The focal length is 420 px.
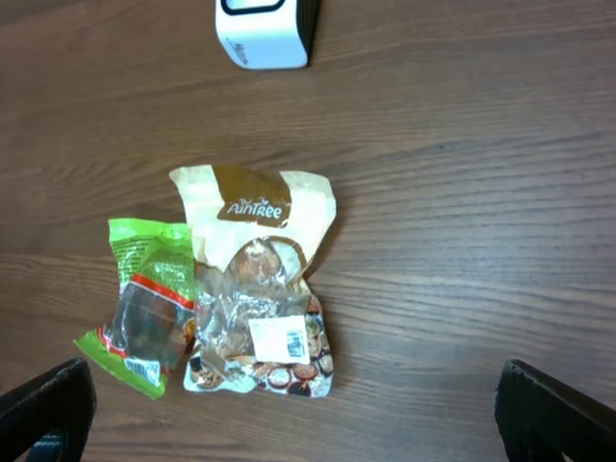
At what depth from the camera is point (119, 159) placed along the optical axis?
508mm

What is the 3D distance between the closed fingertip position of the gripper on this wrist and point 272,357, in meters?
0.270

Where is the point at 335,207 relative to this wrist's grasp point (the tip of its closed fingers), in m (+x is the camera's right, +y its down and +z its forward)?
(0.027, -0.055, 0.265)

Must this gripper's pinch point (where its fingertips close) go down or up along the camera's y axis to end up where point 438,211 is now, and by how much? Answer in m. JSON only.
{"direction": "up", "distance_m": 0.052}

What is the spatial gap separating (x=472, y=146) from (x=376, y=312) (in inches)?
6.48

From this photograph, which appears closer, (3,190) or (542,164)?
(542,164)

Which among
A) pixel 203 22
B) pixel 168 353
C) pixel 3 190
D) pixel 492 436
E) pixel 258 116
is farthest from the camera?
pixel 3 190

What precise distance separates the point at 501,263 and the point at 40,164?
583 millimetres

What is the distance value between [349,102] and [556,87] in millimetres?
176

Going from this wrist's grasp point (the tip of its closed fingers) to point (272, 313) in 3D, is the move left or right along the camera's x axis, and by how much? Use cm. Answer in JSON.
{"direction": "left", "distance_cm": 2.6}

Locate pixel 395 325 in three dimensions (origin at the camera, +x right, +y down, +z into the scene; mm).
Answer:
(74, 80, 356)

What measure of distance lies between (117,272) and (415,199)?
340 millimetres

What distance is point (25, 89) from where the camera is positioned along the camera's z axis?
0.607 meters

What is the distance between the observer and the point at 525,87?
35.5 centimetres

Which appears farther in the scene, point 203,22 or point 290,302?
point 203,22

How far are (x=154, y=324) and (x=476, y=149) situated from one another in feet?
1.097

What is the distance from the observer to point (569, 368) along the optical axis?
308mm

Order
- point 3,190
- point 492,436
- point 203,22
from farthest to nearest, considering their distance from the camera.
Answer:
point 3,190, point 203,22, point 492,436

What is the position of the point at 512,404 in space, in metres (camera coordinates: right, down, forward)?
(0.043, 0.037, 0.089)

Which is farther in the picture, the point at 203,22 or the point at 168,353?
the point at 203,22

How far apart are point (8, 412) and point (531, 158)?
37.2 cm

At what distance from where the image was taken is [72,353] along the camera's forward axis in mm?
475

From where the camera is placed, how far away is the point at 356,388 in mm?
358

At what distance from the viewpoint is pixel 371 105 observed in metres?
0.401

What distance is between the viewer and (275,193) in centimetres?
38.4

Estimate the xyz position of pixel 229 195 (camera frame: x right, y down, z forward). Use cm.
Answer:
(-7.5, -3.4, 39.5)

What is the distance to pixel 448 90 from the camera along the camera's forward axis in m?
0.378
